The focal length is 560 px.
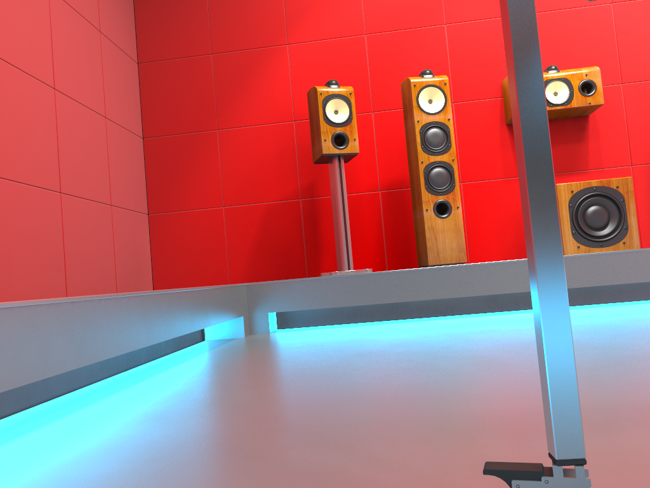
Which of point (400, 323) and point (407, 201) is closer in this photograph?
point (400, 323)

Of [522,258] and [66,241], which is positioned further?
[522,258]

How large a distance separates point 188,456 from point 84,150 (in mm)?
2444

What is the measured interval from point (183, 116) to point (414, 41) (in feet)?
5.08

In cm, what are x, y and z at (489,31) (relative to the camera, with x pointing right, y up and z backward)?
(102, 131, -348)

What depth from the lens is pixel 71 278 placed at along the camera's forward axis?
267 cm

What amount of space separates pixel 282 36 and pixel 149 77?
91 cm

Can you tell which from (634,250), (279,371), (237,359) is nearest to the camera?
(279,371)

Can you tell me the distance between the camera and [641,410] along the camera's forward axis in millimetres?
875

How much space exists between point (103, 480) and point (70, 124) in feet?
7.97

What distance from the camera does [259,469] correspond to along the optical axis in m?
0.75

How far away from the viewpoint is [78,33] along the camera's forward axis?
2.96m

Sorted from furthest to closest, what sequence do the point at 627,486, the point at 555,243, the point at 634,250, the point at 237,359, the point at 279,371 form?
1. the point at 634,250
2. the point at 237,359
3. the point at 279,371
4. the point at 627,486
5. the point at 555,243

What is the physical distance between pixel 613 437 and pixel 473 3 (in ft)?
10.8

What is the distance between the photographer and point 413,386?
1.21 meters

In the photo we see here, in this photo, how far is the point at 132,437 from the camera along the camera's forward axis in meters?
0.98

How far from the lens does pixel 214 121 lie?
3.63 metres

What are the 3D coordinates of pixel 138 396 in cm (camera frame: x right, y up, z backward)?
(-45, -37, -136)

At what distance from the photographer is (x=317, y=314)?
2909 mm

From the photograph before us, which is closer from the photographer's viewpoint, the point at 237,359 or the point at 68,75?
the point at 237,359

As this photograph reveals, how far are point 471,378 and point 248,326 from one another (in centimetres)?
165

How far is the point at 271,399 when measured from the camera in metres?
1.20

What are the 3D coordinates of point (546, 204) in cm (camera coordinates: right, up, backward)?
(19, 3, -49)
